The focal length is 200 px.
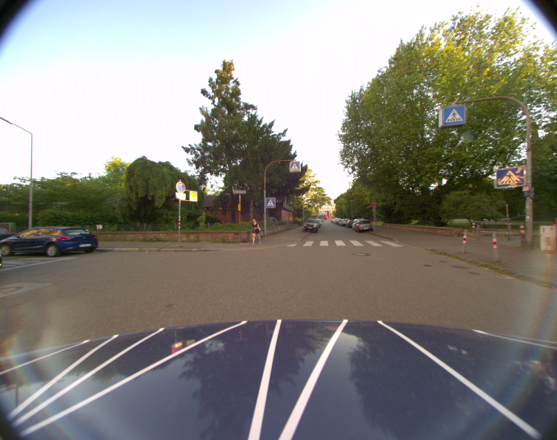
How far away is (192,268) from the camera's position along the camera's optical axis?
22.7 ft

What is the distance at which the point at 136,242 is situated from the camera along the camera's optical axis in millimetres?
13683

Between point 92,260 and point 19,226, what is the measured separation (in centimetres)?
1926

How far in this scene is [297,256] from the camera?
872 centimetres

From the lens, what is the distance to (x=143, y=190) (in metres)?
12.1

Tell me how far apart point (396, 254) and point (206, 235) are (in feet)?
35.6

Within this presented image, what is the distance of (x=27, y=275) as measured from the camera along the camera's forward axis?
6.56m

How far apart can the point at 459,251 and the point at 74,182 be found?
89.0ft

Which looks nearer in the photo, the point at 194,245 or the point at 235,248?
the point at 235,248

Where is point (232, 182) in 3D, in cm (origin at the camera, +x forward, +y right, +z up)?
(1734, -418, 353)

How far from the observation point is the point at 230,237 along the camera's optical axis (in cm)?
1258

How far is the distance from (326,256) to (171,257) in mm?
7155

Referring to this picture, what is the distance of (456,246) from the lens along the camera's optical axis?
10113mm

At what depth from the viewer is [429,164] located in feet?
54.4

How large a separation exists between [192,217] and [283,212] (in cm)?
1475

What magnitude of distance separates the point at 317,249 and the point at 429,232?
10.9m

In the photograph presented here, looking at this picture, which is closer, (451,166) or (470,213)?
(470,213)

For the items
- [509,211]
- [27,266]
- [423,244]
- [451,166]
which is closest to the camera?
[27,266]

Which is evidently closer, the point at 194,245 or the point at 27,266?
the point at 27,266

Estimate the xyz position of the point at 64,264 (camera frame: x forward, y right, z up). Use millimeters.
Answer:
(8089, -8905, -1748)

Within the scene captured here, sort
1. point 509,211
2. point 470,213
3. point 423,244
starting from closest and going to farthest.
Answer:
1. point 423,244
2. point 470,213
3. point 509,211

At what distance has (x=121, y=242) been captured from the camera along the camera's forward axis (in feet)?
45.5

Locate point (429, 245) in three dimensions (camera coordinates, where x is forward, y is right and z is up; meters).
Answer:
(11.21, 8.59, -1.32)
